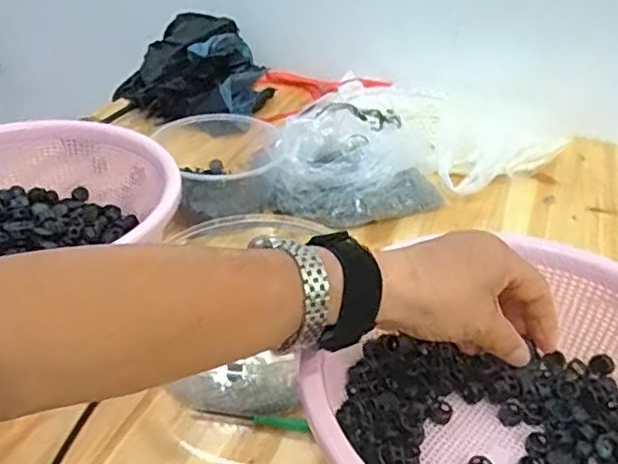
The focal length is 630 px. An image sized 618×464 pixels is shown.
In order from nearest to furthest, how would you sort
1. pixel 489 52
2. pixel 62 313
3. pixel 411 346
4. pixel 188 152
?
pixel 62 313
pixel 411 346
pixel 188 152
pixel 489 52

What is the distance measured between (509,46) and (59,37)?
119.3cm

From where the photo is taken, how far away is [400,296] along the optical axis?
0.332 metres

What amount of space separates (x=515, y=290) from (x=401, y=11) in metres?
1.287

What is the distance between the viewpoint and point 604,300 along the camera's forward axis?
49.3 cm

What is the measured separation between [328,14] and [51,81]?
883 mm

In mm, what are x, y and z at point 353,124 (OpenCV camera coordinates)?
(55, -133, 778)

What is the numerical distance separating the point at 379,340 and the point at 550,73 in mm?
1341

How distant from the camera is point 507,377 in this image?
0.490 meters

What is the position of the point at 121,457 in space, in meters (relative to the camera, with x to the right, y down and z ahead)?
(-0.133, 0.160, 0.447)

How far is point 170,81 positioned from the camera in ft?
2.938

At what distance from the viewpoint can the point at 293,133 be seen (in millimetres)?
743

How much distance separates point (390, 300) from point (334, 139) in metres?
0.461

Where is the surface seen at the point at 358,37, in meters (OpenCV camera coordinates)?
(0.124, -0.487, 1.575)

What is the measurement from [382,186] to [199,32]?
41.9 cm

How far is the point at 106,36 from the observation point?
1.711m

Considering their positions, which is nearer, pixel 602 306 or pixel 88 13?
pixel 602 306

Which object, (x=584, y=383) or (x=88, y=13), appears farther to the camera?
(x=88, y=13)

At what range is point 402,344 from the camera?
50.0cm

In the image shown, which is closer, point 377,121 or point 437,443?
point 437,443

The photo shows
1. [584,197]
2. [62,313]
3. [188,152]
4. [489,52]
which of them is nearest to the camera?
[62,313]

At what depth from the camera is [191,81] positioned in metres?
0.897

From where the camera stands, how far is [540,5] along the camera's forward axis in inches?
58.96
